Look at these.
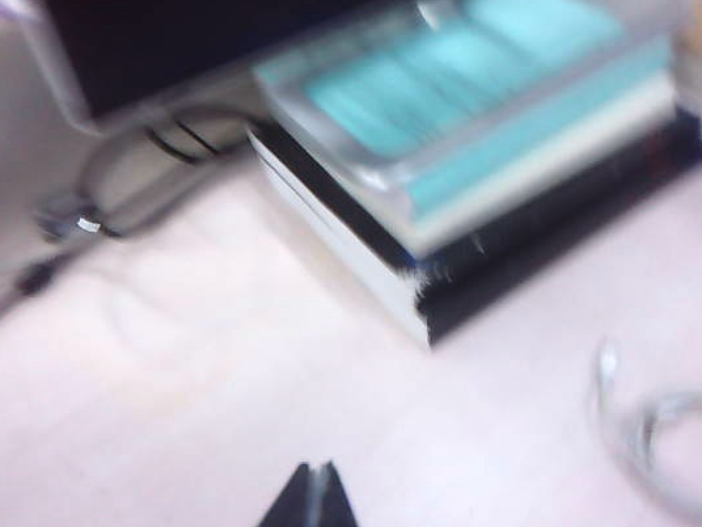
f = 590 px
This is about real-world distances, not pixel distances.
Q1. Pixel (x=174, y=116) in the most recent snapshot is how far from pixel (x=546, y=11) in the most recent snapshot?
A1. about 12.1 inches

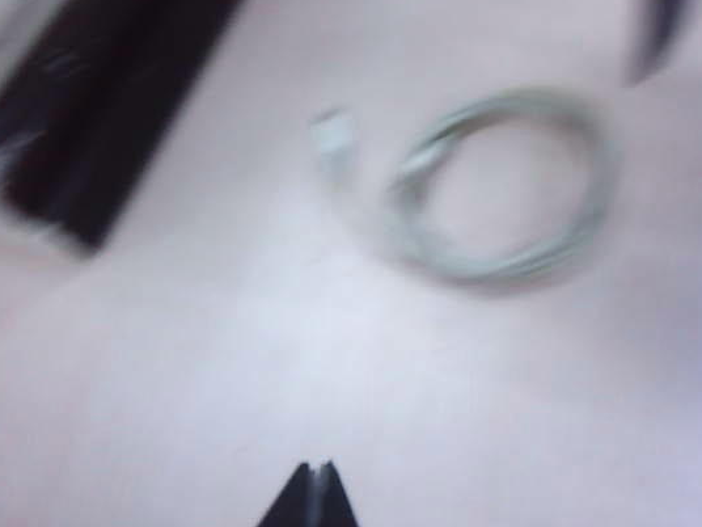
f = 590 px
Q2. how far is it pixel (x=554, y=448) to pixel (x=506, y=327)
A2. about 1.7 inches

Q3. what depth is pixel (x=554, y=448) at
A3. about 7.9 inches

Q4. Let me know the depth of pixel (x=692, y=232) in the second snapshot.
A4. about 8.6 inches

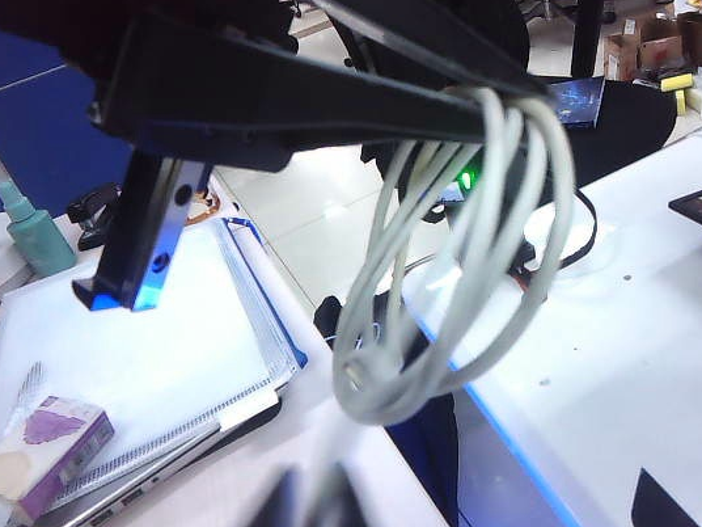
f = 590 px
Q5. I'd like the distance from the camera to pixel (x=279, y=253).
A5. about 95.9 inches

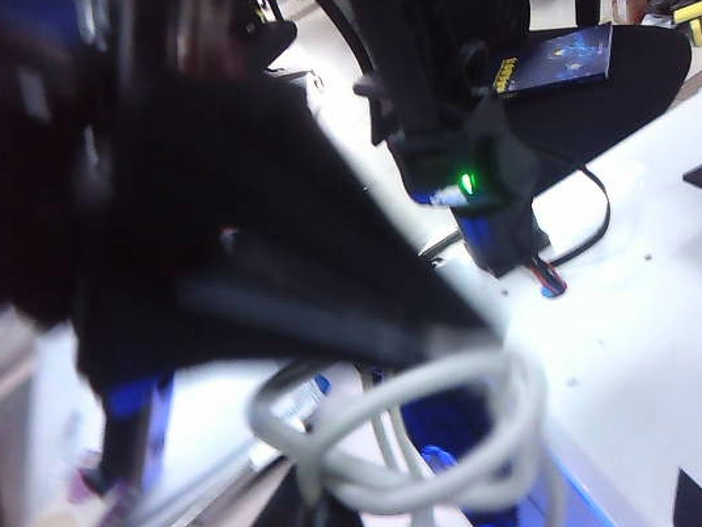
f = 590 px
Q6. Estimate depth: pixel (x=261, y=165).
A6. about 4.8 inches

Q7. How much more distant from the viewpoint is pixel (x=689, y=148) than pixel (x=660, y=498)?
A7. about 7.4 inches

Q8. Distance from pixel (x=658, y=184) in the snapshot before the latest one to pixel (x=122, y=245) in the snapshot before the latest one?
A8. about 19.9 inches

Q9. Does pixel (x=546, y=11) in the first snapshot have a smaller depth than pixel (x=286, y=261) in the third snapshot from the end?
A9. no

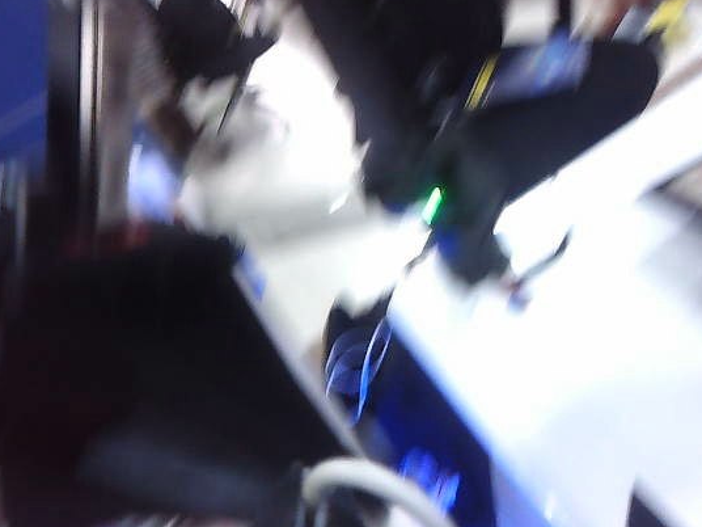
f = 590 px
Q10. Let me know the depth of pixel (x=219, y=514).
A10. about 5.1 inches

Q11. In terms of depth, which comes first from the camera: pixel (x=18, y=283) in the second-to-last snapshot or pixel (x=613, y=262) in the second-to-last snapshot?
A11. pixel (x=18, y=283) in the second-to-last snapshot

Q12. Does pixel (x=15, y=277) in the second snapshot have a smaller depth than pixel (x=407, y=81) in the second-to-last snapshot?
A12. yes

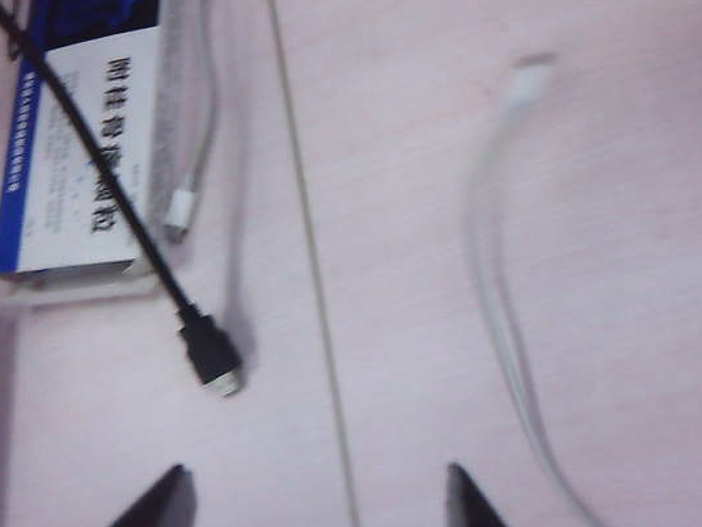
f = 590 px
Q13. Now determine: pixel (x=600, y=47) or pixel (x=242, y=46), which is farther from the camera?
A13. pixel (x=242, y=46)

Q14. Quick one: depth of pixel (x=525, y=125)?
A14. about 10.8 inches

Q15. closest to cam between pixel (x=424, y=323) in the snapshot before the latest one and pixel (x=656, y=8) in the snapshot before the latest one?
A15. pixel (x=424, y=323) in the snapshot before the latest one

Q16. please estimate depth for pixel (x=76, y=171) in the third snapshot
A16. about 96.2 inches

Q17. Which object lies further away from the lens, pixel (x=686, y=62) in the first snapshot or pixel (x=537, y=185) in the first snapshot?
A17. pixel (x=686, y=62) in the first snapshot

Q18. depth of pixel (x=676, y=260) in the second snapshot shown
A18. about 8.5 inches

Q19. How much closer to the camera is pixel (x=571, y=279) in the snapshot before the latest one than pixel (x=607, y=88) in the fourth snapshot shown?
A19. 29.3 inches

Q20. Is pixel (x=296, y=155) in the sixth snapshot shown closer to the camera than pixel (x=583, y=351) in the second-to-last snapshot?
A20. yes

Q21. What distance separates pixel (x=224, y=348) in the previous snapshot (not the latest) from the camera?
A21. about 5.4 inches

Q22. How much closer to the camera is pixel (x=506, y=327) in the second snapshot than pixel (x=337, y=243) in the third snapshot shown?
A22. 85.3 inches

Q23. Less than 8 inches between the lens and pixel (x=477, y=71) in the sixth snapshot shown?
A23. no

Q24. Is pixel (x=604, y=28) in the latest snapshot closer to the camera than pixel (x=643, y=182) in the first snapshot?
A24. yes

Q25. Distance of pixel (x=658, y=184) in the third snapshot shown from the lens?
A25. about 20.9 inches

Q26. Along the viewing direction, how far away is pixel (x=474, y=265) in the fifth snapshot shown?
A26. about 18.5 inches

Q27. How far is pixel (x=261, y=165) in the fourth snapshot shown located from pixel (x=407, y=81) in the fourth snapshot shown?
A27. about 10.4 inches

